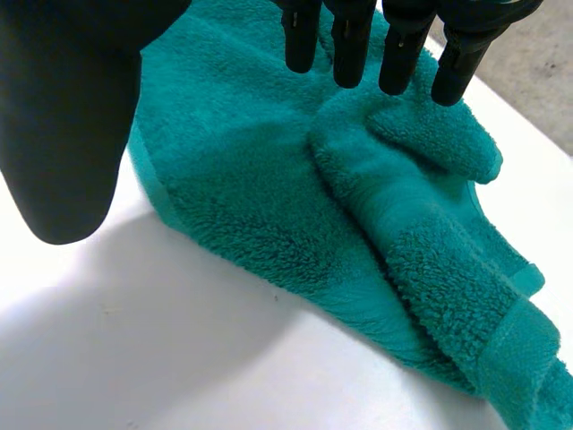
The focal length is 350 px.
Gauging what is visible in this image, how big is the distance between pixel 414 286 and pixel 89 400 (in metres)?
0.131

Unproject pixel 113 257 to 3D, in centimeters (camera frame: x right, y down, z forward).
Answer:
(-6.7, 1.8, 13.7)

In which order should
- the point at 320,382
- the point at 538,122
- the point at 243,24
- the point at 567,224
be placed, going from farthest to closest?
1. the point at 538,122
2. the point at 567,224
3. the point at 243,24
4. the point at 320,382

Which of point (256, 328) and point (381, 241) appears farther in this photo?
point (381, 241)

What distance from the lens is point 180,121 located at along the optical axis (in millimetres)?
184

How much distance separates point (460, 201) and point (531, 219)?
0.368ft

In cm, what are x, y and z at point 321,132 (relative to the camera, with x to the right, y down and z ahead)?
(2.3, -4.8, 21.4)

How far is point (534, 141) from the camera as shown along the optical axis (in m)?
0.518

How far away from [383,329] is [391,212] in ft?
0.186

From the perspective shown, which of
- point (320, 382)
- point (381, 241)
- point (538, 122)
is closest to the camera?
point (320, 382)

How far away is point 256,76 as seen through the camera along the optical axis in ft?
0.733

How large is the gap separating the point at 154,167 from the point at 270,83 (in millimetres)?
103

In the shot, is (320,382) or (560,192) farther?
(560,192)

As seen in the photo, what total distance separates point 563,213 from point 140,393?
0.444m

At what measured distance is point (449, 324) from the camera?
0.472 feet

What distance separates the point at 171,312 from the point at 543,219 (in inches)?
14.34

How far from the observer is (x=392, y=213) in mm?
177

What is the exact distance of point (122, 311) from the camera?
0.128 metres

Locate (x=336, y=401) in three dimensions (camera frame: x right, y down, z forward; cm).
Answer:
(2.1, 7.5, 13.9)

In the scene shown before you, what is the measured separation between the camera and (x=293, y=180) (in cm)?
19.2

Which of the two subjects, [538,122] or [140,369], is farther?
[538,122]

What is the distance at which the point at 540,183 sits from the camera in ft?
1.330

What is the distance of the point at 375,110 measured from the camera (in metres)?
0.234
